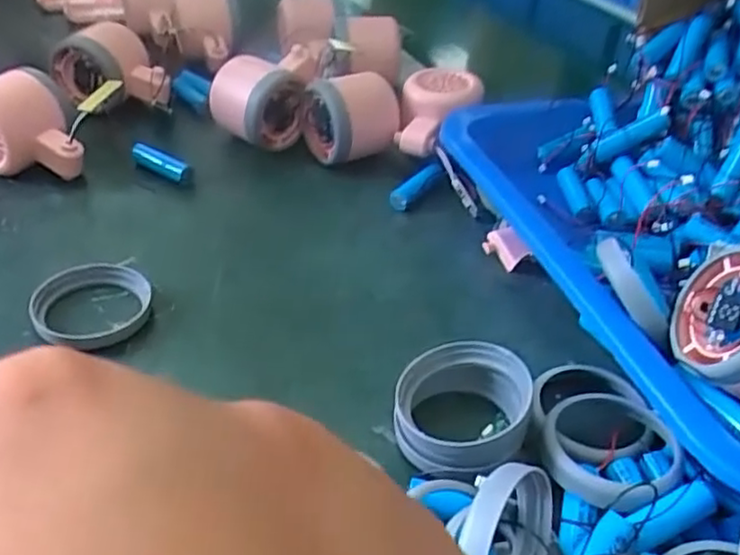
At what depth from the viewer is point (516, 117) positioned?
49.0 cm

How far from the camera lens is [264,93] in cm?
49.4

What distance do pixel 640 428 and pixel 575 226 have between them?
0.492 feet

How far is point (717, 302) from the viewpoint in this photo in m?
0.295

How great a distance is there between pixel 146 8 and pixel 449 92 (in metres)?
0.347

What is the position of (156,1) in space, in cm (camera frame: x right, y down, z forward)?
(-20.0, -25.8, 65.4)

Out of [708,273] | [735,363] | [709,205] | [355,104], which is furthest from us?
[355,104]

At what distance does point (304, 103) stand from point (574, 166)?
0.639 feet

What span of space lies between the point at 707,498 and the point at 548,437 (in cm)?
6.4

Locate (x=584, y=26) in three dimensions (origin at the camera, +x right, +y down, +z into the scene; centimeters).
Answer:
(33.6, -39.2, 109.3)

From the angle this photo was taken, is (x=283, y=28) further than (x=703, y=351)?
Yes

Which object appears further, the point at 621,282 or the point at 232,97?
the point at 232,97

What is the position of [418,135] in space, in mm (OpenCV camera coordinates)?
(34, -100, 493)

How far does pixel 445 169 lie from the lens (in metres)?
0.485

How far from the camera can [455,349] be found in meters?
0.328

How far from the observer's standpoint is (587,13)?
107.3cm

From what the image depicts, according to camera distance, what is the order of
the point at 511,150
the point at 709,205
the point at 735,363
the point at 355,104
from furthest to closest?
the point at 355,104, the point at 511,150, the point at 709,205, the point at 735,363

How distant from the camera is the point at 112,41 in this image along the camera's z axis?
1.799 ft

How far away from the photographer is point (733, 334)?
0.284m

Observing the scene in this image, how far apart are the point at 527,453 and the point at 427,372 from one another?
6.6 centimetres

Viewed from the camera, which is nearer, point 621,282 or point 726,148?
point 621,282

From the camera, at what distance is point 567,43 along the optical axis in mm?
1128

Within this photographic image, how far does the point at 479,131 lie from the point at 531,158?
46mm
